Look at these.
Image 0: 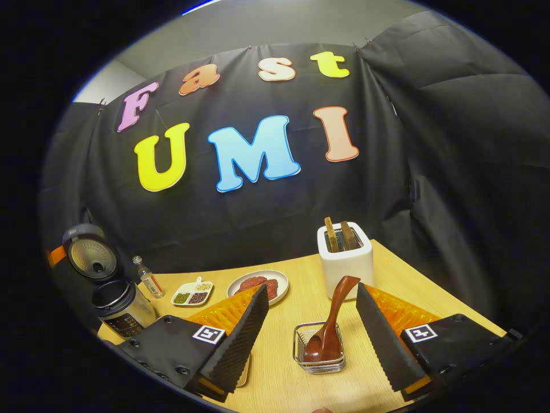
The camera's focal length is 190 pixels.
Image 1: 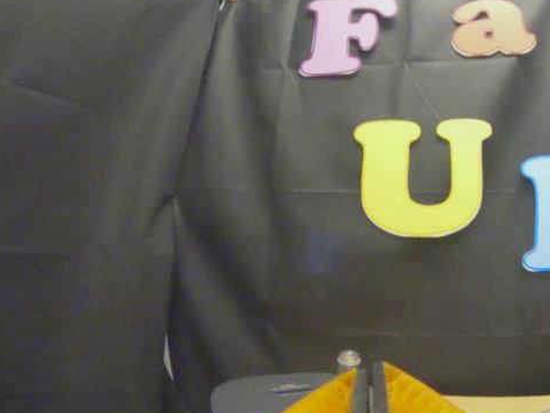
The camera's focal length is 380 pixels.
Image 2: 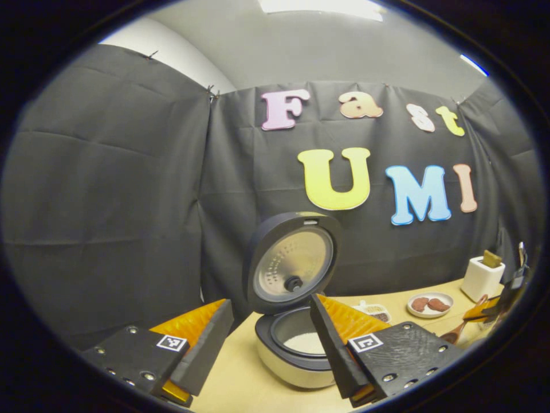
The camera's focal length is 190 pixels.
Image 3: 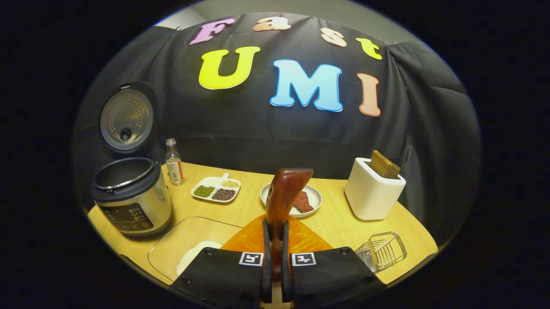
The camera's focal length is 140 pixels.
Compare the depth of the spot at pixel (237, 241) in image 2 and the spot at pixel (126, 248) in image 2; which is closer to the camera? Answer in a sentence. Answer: The nearer to the camera, of the spot at pixel (237, 241) in image 2 and the spot at pixel (126, 248) in image 2, is the spot at pixel (126, 248) in image 2.
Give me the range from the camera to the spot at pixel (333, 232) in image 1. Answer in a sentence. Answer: From where the picture was taken, the spot at pixel (333, 232) in image 1 is about 930 mm away.
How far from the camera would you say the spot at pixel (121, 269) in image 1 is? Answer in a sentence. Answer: The depth of the spot at pixel (121, 269) in image 1 is 941 mm.
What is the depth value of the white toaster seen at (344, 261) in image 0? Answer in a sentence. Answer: The camera's distance to the white toaster seen at (344, 261) in image 0 comes out to 352 mm.
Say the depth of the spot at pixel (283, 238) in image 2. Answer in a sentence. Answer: The spot at pixel (283, 238) in image 2 has a depth from the camera of 341 mm.
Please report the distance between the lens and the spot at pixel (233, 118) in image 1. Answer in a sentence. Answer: The estimated depth of the spot at pixel (233, 118) in image 1 from the camera is 1114 mm.
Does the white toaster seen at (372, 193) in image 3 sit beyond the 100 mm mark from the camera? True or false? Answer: true
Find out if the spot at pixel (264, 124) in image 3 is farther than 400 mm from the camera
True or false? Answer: true
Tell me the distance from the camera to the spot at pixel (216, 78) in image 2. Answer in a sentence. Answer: The spot at pixel (216, 78) in image 2 is at a depth of 1953 mm.
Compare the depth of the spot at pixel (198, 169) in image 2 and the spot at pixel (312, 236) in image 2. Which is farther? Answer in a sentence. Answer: In terms of distance to the camera, between the spot at pixel (198, 169) in image 2 and the spot at pixel (312, 236) in image 2 the larger belongs to the spot at pixel (198, 169) in image 2.
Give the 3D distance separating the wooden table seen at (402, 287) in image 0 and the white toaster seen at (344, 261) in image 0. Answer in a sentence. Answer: The distance separating the wooden table seen at (402, 287) in image 0 and the white toaster seen at (344, 261) in image 0 is roughly 202 mm.
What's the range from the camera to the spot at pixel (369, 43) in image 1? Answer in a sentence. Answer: The spot at pixel (369, 43) in image 1 appears at a camera distance of 990 mm.
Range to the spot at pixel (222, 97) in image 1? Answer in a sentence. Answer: Relative to the camera, the spot at pixel (222, 97) in image 1 sits at a depth of 1146 mm.
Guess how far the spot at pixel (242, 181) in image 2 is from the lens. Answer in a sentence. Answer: The picture puts the spot at pixel (242, 181) in image 2 at a depth of 922 mm.
